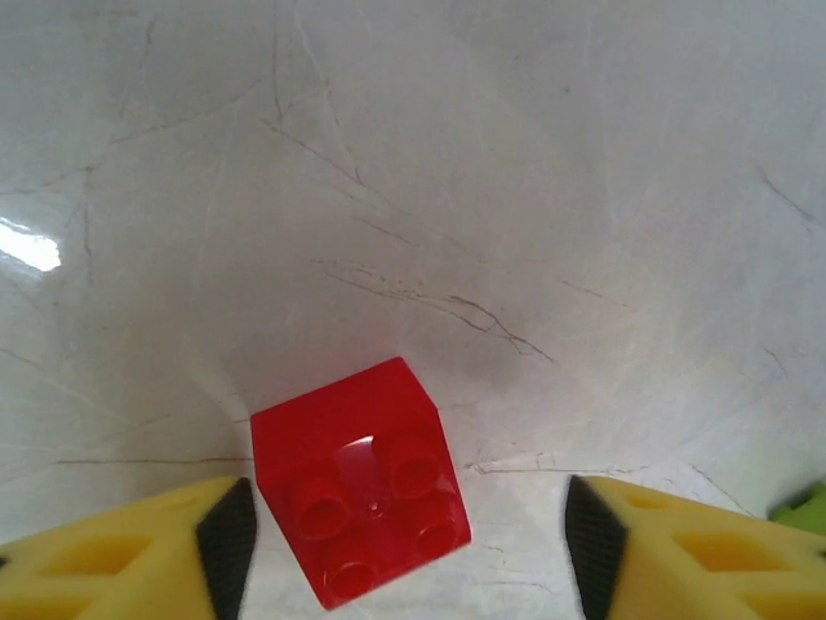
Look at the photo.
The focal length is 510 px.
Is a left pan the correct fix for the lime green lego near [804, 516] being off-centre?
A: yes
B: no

B

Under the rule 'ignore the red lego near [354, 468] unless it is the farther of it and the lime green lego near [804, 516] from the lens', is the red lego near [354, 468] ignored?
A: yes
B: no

A

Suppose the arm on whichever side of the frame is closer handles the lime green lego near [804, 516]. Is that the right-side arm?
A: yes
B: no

A

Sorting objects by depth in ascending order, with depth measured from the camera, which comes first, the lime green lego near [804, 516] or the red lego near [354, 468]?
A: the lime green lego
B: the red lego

B

